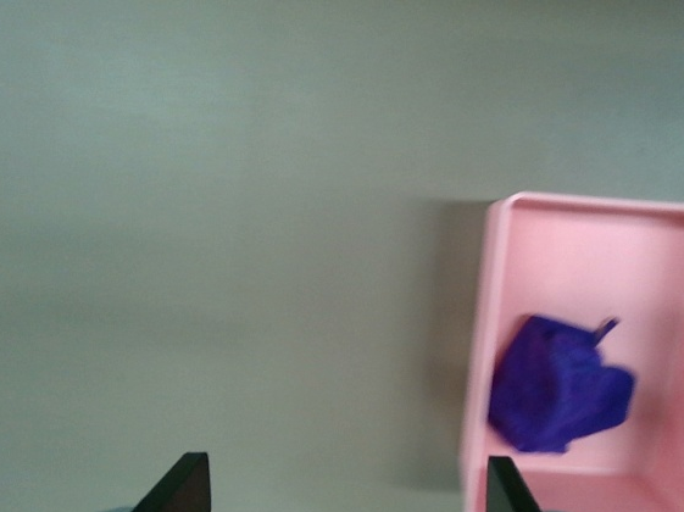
Which is closest to the gripper fingers — the cloth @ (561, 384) or the pink bin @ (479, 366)? -> The nearer one: the pink bin.
